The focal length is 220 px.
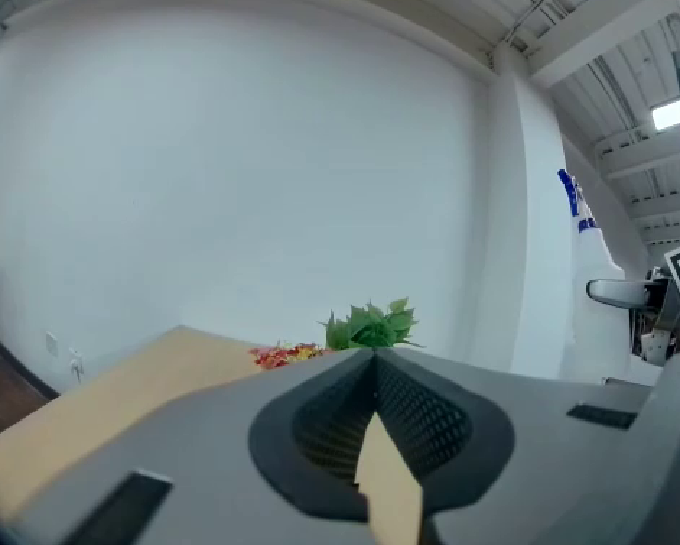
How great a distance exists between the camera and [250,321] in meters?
0.946

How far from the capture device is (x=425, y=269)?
109.2 centimetres

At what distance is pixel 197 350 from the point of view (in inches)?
25.15

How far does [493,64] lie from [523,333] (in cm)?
224.0

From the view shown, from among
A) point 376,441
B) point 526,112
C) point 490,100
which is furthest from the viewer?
point 490,100

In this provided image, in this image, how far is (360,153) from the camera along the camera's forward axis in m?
1.023

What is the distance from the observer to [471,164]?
3.754ft

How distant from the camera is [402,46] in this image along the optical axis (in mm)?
1038

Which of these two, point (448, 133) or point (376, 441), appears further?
point (448, 133)

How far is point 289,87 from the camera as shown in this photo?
36.97 inches

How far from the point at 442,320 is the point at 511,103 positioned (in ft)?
5.306

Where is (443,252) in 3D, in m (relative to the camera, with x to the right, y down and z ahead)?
(0.573, -0.102, 1.112)

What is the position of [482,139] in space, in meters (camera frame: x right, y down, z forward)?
(1.005, -0.939, 1.159)

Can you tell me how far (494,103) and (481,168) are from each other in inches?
26.12

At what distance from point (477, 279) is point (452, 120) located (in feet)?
3.558

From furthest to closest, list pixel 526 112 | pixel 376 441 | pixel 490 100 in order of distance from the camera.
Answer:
pixel 490 100 → pixel 526 112 → pixel 376 441

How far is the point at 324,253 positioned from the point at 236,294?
1.395 feet

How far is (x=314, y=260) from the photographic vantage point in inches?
39.13

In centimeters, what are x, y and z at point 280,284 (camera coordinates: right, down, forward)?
(-26.0, 5.3, 96.9)

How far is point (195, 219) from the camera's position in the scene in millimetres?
897

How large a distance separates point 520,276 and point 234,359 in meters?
1.252

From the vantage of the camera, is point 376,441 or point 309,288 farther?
point 309,288

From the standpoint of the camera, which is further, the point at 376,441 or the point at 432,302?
the point at 432,302
